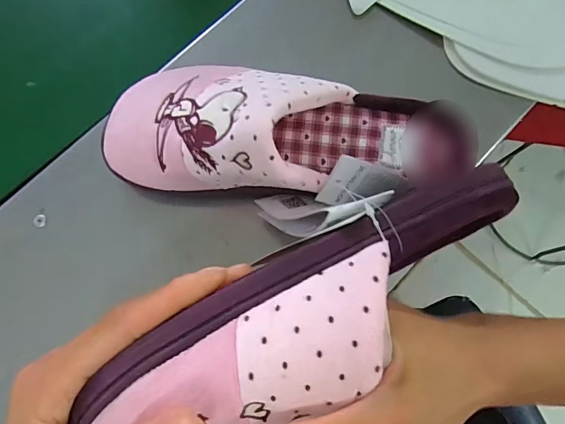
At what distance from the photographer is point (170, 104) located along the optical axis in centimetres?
26.0

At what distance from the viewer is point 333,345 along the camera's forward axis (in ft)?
0.545

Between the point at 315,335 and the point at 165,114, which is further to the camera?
the point at 165,114

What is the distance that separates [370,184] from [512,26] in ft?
0.592

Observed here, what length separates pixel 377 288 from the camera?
0.174 meters

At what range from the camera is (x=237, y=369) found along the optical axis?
0.545 ft

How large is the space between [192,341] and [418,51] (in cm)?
28.8

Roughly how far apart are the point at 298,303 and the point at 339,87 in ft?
0.527

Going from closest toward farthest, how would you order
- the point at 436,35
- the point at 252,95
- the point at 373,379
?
1. the point at 373,379
2. the point at 252,95
3. the point at 436,35

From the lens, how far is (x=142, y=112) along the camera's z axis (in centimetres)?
26.9

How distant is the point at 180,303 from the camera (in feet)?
0.598

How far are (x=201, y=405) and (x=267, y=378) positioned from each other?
0.029 meters

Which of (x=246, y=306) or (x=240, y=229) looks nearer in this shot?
(x=246, y=306)

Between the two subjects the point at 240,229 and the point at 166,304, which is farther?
the point at 240,229

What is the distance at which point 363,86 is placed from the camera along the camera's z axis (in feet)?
1.131

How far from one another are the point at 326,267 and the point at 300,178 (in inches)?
2.70

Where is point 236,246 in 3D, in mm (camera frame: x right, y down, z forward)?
(-33, 25, 287)

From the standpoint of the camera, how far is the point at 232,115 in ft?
0.758

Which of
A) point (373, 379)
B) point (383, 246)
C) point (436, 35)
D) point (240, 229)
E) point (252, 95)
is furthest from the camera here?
point (436, 35)

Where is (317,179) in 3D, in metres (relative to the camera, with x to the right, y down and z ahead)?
(0.022, -0.020, 0.252)

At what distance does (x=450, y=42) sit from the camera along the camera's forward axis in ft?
1.044

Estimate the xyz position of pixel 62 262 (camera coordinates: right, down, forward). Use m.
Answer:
(-0.166, 0.038, 0.300)

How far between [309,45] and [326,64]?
0.89 inches
